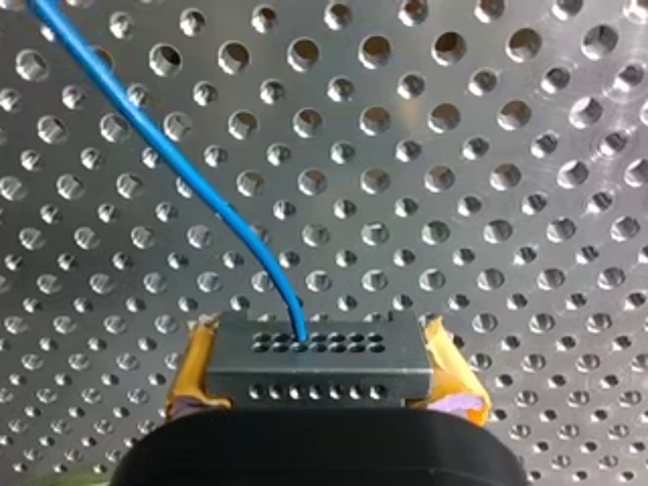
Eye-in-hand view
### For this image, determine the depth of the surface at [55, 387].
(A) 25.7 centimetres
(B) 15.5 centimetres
A

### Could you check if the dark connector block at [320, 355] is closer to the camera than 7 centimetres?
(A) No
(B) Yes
A

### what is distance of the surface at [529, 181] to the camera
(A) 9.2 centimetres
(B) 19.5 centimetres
B

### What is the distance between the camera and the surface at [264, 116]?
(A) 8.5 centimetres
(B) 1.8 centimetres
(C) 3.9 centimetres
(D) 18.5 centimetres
D

